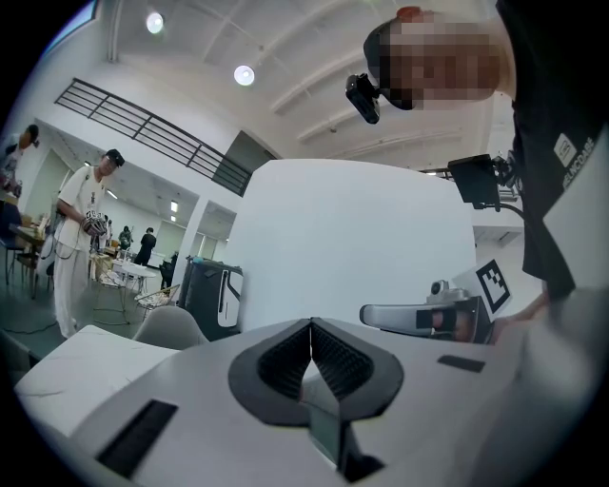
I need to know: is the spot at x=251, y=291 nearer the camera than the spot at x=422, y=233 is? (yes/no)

no

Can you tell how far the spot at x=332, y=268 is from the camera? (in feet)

4.1 feet

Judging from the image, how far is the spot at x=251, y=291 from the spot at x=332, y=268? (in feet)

4.2 feet

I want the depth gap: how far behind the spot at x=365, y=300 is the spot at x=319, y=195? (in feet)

2.1 feet

